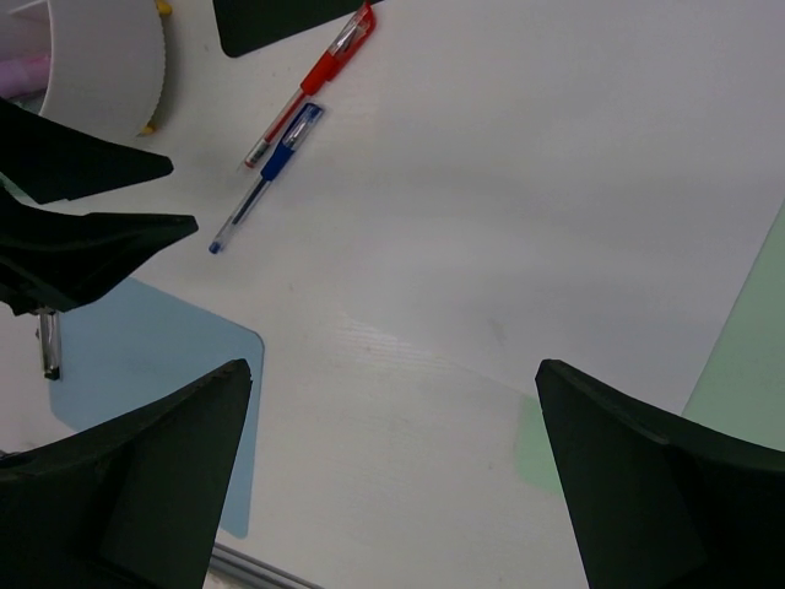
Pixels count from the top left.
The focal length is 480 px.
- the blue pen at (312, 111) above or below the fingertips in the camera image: above
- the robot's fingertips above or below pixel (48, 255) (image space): below
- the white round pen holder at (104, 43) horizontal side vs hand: left
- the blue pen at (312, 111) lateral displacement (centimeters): 5.2 left
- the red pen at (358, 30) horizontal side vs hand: left
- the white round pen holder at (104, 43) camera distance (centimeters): 30.7
